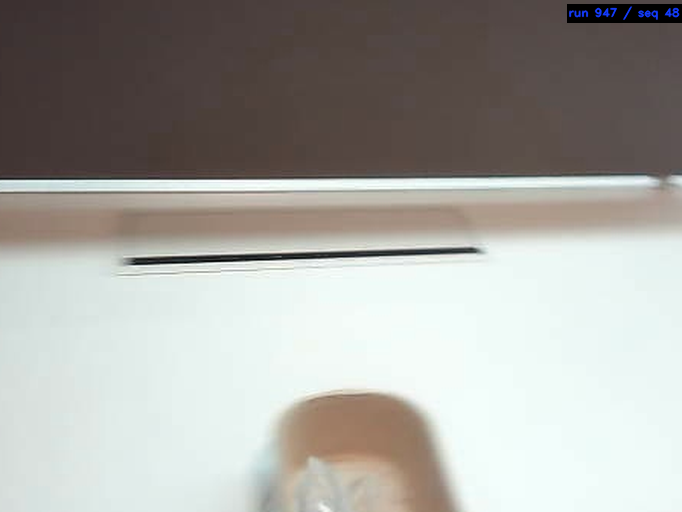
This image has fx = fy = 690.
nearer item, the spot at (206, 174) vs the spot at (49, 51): spot at (49, 51)
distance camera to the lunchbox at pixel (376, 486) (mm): 500
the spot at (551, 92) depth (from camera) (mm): 800
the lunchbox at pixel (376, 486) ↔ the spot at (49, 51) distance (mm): 519
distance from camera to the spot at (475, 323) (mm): 684
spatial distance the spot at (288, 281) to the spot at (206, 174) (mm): 174
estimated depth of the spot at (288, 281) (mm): 720
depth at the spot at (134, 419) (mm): 539
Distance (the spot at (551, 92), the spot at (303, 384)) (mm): 458
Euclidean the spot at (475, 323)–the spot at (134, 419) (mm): 333
